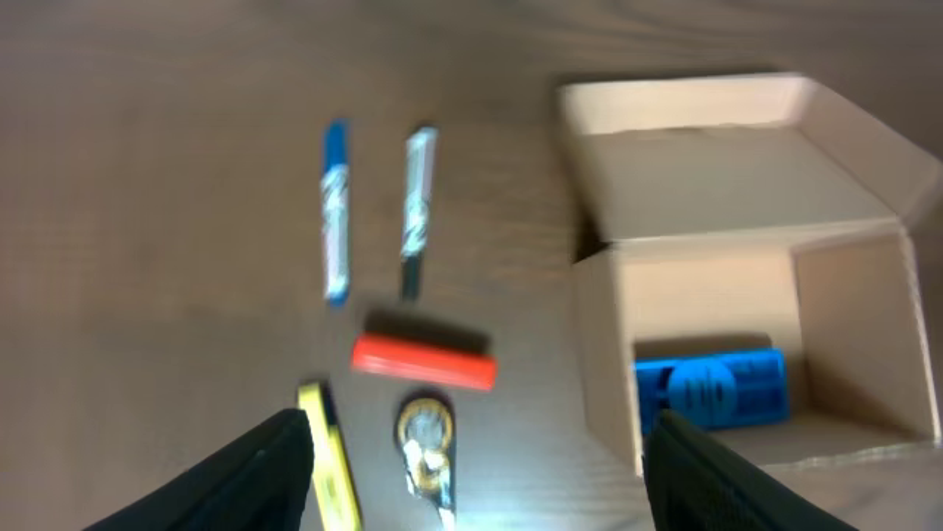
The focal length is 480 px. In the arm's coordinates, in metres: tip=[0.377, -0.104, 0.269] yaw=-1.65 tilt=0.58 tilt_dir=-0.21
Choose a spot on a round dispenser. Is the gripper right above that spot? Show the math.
Round dispenser: at (425, 441)
Spot straight below the gripper: (442, 353)
Gap right in the picture ≈ -0.012 m
Gap up in the picture ≈ -0.066 m
Picture right, in the arm's axes = (cos(yaw), sin(yaw)) = (cos(-1.65), sin(-1.65)) = (-0.079, -0.997)
Picture up, in the arm's axes = (-sin(yaw), cos(yaw)) = (0.997, -0.079)
Move = gap right × picture right + gap up × picture up = -0.012 × (-0.079, -0.997) + (-0.066) × (0.997, -0.079) = (-0.065, 0.017) m
Goal = tip + move = (0.377, -0.104) + (-0.065, 0.017) = (0.312, -0.087) m
Distance to move = √((-0.065)² + 0.017²) = 0.067 m
Lined up (within 0.02 m)? 0.067 ≥ 0.02, so no
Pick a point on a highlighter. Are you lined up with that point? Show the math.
Highlighter: at (330, 457)
Spot straight below the gripper: (442, 353)
Gap right in the picture ≈ -0.079 m
Gap up in the picture ≈ -0.077 m
Picture right, in the arm's axes = (cos(yaw), sin(yaw)) = (cos(-1.65), sin(-1.65)) = (-0.079, -0.997)
Picture up, in the arm's axes = (-sin(yaw), cos(yaw)) = (0.997, -0.079)
Move = gap right × picture right + gap up × picture up = -0.079 × (-0.079, -0.997) + (-0.077) × (0.997, -0.079) = (-0.071, 0.085) m
Goal = tip + move = (0.377, -0.104) + (-0.071, 0.085) = (0.306, -0.019) m
Distance to move = √((-0.071)² + 0.085²) = 0.111 m
Lined up (within 0.02 m)? 0.111 ≥ 0.02, so no
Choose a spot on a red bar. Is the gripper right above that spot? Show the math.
Red bar: at (423, 362)
Spot straight below the gripper: (442, 353)
Gap right in the picture ≈ -0.014 m
Gap up in the picture ≈ -0.005 m
Picture right, in the arm's axes = (cos(yaw), sin(yaw)) = (cos(-1.65), sin(-1.65)) = (-0.079, -0.997)
Picture up, in the arm's axes = (-sin(yaw), cos(yaw)) = (0.997, -0.079)
Move = gap right × picture right + gap up × picture up = -0.014 × (-0.079, -0.997) + (-0.005) × (0.997, -0.079) = (-0.004, 0.014) m
Goal = tip + move = (0.377, -0.104) + (-0.004, 0.014) = (0.373, -0.090) m
Distance to move = √((-0.004)² + 0.014²) = 0.015 m
Lined up (within 0.02 m)? 0.015 < 0.02, so yes
